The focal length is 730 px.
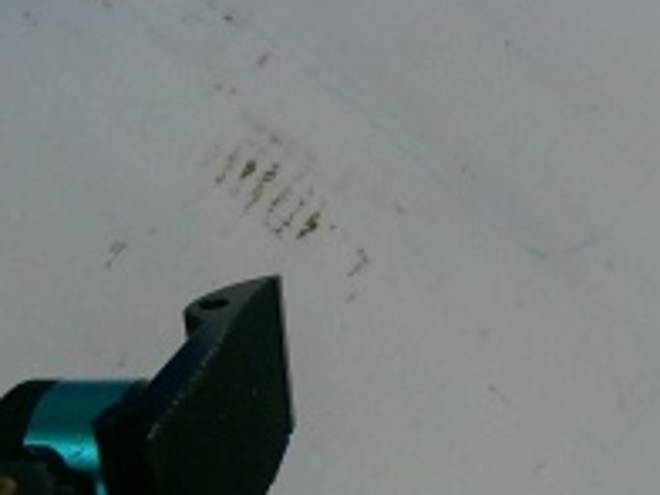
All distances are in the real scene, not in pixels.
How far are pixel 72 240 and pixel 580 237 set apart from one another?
0.878ft

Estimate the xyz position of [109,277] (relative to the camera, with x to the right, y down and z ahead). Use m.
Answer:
(-0.112, 0.016, 0.411)

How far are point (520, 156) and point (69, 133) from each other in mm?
244

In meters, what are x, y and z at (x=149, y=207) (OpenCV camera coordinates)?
(-0.092, -0.021, 0.412)

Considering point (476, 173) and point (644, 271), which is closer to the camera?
point (644, 271)

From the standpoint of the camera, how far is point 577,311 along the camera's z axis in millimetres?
350

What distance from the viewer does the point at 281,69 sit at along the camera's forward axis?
16.05 inches

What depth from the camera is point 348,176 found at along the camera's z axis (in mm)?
389

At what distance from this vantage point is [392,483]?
35.9 cm

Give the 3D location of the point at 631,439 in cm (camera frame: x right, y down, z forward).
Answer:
(14.6, 9.4, 33.4)

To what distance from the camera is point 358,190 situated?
38.7 centimetres

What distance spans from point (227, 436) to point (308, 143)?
1.053 feet

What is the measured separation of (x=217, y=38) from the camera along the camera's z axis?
1.375ft

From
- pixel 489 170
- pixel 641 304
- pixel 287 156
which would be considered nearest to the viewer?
pixel 641 304

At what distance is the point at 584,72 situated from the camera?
0.37m

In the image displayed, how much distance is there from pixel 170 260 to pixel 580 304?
21.4 centimetres

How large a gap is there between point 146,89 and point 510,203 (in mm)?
207

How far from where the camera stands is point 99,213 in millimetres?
418

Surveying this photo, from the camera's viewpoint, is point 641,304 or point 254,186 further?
point 254,186

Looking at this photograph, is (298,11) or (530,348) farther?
(298,11)

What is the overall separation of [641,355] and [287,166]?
8.12 inches

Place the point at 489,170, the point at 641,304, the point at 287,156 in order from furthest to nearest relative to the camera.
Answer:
the point at 287,156 → the point at 489,170 → the point at 641,304

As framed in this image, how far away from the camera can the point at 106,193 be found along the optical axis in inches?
16.50
